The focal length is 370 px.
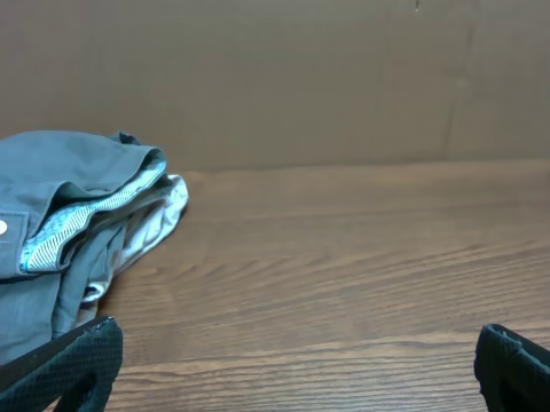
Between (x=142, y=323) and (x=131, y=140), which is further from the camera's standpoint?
(x=131, y=140)

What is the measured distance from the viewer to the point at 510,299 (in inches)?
13.61

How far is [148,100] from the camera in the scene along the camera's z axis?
562 millimetres

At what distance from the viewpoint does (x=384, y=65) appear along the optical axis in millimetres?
570

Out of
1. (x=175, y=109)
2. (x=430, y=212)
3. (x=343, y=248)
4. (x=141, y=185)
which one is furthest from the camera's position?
(x=175, y=109)

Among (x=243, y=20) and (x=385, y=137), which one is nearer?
(x=243, y=20)

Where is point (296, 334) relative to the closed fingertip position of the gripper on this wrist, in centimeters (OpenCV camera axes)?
(1.3, 7.6, 22.1)

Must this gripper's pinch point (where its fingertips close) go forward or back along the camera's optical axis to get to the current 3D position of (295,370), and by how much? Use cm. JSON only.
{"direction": "forward", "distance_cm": 19.1}

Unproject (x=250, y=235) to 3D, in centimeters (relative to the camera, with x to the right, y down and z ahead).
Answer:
(-2.9, 3.5, 45.4)

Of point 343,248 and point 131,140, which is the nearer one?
point 343,248

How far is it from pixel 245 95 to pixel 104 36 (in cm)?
20.2

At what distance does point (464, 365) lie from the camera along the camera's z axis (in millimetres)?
282

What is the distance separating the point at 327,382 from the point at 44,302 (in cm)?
21.6

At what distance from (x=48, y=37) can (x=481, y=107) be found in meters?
0.670

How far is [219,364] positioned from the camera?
294 millimetres

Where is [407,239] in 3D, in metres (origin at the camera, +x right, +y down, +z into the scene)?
(0.160, 0.041, 0.438)

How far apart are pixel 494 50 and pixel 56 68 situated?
0.660 meters

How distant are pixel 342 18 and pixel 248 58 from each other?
0.484 ft

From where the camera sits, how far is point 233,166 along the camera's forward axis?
0.628 m

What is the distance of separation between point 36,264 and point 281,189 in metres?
0.341

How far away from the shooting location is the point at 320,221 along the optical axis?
0.479m

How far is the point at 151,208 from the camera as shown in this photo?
44.5 centimetres

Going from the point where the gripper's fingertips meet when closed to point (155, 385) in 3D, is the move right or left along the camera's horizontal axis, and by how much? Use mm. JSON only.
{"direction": "left", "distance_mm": 94}

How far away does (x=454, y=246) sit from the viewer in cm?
42.4

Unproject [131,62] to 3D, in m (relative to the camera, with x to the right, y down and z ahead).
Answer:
(-0.200, -0.201, 0.534)

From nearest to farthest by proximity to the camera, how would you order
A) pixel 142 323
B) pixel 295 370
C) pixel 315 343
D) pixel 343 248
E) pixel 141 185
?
pixel 295 370
pixel 315 343
pixel 142 323
pixel 141 185
pixel 343 248

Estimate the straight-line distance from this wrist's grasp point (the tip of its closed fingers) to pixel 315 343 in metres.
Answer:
0.229
